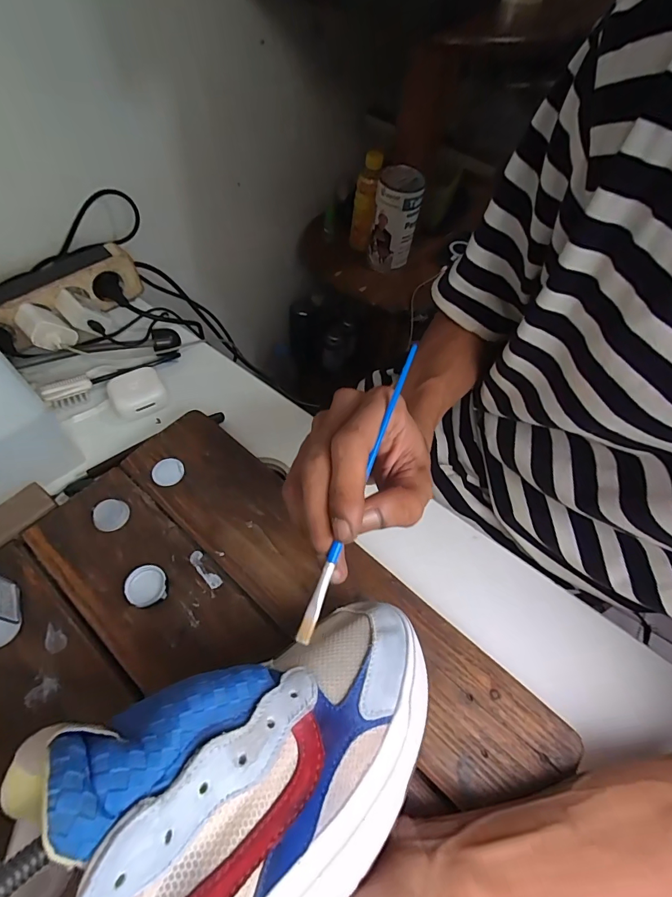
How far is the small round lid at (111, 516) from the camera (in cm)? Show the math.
Endpoints: (91, 516), (130, 515)
Real size ≈ 3.2 cm
Size in the image = √((130 - 91)² + (516 - 515)²) = 39 px
Focal length ≈ 420 px
Depth = focal length × real size / size in the image = 420 × 3.2 / 39 = 34.5 cm
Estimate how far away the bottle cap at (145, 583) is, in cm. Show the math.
Endpoints: (123, 586), (167, 586)
Real size ≈ 3.4 cm
Size in the image = 167 - 123 = 44 px
Depth = focal length × real size / size in the image = 420 × 3.4 / 44 = 32.5 cm
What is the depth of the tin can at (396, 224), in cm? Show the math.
Endpoints: (405, 165), (383, 272)
Real size ≈ 21.2 cm
Size in the image = √((405 - 383)² + (272 - 165)²) = 109 px
Depth = focal length × real size / size in the image = 420 × 21.2 / 109 = 81.7 cm
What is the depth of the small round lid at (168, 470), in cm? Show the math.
Endpoints: (151, 472), (184, 472)
Real size ≈ 3.0 cm
Size in the image = 184 - 151 = 33 px
Depth = focal length × real size / size in the image = 420 × 3.0 / 33 = 38.2 cm
